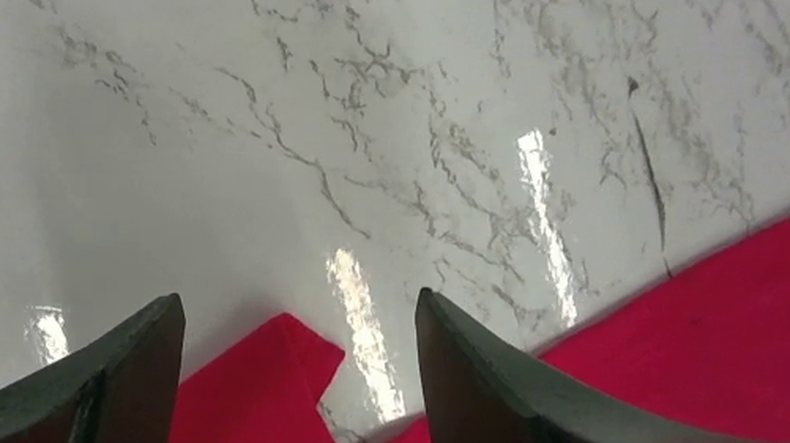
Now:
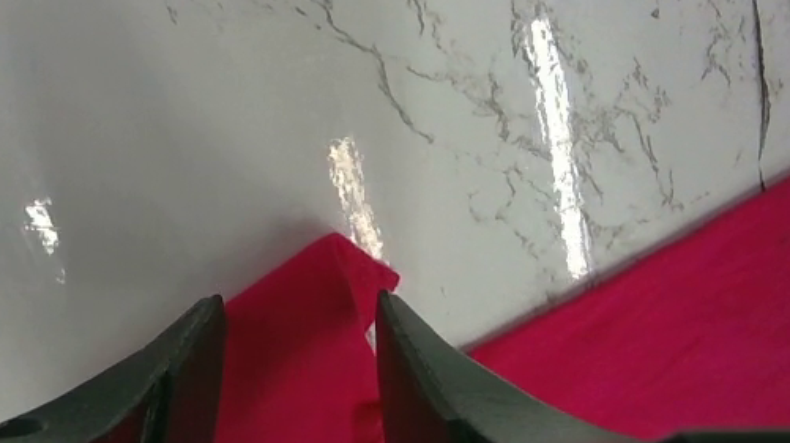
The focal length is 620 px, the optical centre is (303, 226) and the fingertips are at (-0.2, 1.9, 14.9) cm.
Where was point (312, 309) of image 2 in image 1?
[267, 382]
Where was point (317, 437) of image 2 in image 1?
out of view
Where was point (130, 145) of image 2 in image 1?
[119, 242]
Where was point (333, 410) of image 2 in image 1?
out of view
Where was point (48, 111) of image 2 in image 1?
[55, 215]
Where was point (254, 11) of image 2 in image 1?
[218, 135]
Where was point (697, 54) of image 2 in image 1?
[594, 163]
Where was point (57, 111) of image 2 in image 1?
[63, 215]
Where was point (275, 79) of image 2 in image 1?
[235, 188]
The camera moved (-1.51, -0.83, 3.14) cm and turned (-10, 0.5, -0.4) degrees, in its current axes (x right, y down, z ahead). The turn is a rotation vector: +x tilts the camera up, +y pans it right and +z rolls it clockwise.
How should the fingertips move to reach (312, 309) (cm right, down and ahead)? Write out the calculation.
Same point in image 1: (267, 382)
Lens distortion: small
Corrected for the turn = (267, 382) rotated by (10, -0.5, 0.4) degrees = (262, 270)
Disparity in x = 262 - 312 = -50 px
Pixels from centre = 262 - 303 = -41 px
Depth = (focal length · move right - pixels from centre · move ahead) / disparity = (620 · (-1.51) - (-41) · 3.14) / (-50) = (-936.2 - (-128.74)) / (-50) = -807.46 / (-50) = 16.1 cm
Right of the camera = (x - centre x) · depth / focal length = (312 - 303) · 16.1 / 620 = 0.2 cm
Down from the camera = (y - centre y) · depth / focal length = (309 - 226) · 16.1 / 620 = 2.2 cm
From the fingertips = (right, down, depth) - fingertips = (0.2, 2.2, 16.1) - (-0.2, 1.9, 14.9) = (0.4, 0.3, 1.2) cm
Between the fingers? maybe
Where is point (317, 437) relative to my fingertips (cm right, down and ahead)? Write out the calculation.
Same point in image 1: out of view, so can't triangulate
Estimated depth ≈ 17.5 cm
Right of the camera = (x - centre x) · depth / focal length = (317 - 303) · 17.5 / 620 = 0.4 cm
Down from the camera = (y - centre y) · depth / focal length = (437 - 226) · 17.5 / 620 = 6.0 cm
From the fingertips = (right, down, depth) - fingertips = (0.4, 6.0, 17.5) - (-0.2, 1.9, 14.9) = (0.6, 4.1, 2.6) cm
Between the fingers? no
